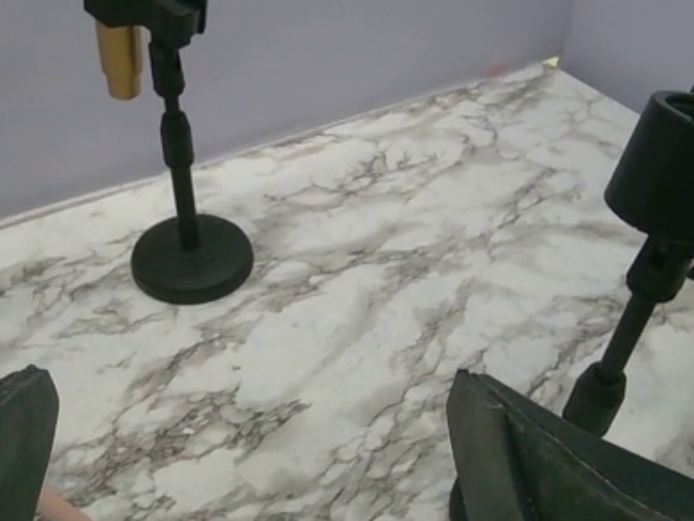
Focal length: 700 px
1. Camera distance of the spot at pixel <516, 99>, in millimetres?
Its depth is about 883 millimetres.
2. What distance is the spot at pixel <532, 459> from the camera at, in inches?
I'd say 4.3 inches.
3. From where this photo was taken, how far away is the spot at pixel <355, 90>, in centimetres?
Maybe 82.3 centimetres.
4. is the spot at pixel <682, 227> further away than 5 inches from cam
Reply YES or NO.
YES
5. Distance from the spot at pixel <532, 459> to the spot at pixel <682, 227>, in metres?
Roughly 0.171 metres in a straight line.
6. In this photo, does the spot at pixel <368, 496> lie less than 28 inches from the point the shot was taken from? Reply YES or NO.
YES
